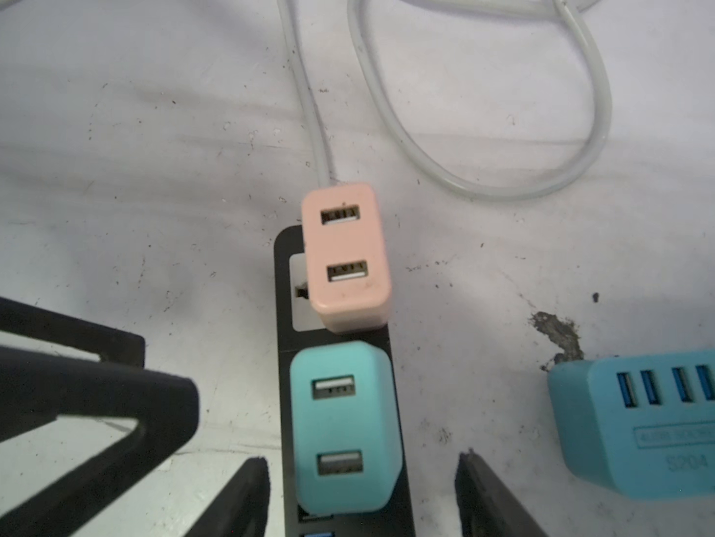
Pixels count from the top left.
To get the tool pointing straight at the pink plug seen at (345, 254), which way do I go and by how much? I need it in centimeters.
Left 0.3 centimeters / up 4.9 centimeters.
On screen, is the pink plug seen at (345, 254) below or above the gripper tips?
Above.
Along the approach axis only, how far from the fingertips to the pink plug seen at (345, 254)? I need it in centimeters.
3.5 centimeters.
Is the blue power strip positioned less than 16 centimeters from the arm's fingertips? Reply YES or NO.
YES.
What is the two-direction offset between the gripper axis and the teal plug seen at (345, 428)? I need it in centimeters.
Left 0.2 centimeters / up 1.5 centimeters.
